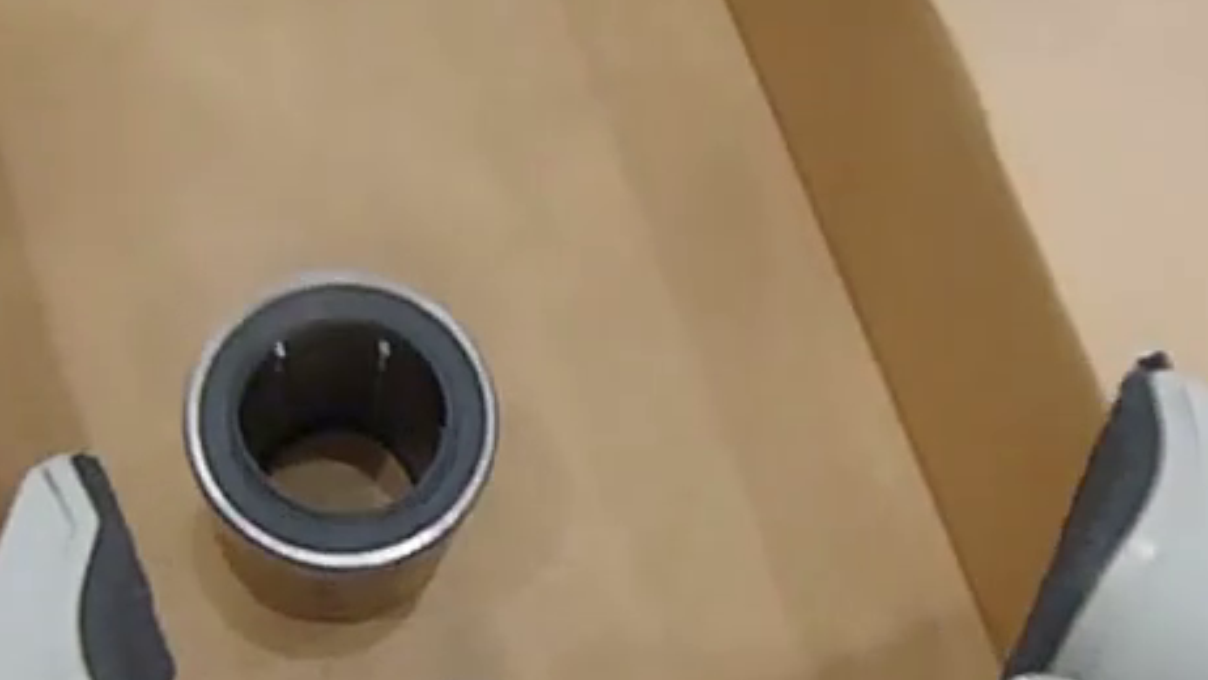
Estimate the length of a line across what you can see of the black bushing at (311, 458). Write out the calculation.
Actual size: about 4.9 cm
Edges: (210, 505), (488, 378)
Size in pixels = sqrt((488 - 210)^2 + (505 - 378)^2) = 306 px
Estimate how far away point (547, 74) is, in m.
0.310
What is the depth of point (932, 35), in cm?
26.1
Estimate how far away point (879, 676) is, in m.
0.286
